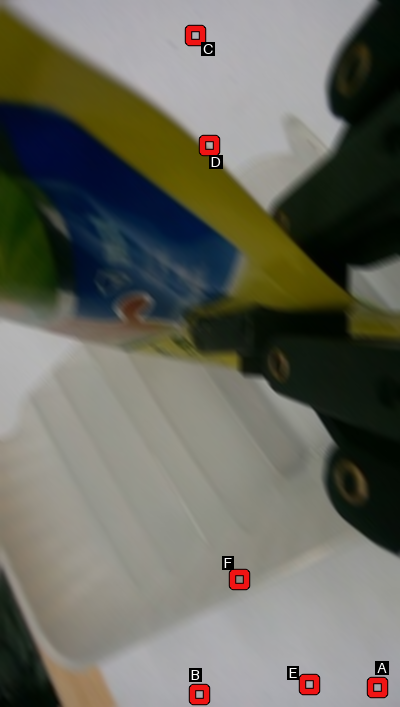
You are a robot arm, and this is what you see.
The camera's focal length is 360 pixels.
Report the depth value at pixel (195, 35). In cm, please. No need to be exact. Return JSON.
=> {"result_cm": 23}
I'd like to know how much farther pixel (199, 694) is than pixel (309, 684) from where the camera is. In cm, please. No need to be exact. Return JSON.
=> {"result_cm": 3}
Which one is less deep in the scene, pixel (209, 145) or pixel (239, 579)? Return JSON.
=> {"result": "pixel (239, 579)"}
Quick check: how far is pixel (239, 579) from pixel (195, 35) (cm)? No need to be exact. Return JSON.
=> {"result_cm": 30}
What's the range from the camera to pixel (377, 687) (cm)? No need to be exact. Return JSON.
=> {"result_cm": 20}
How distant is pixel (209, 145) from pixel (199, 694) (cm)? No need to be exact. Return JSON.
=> {"result_cm": 37}
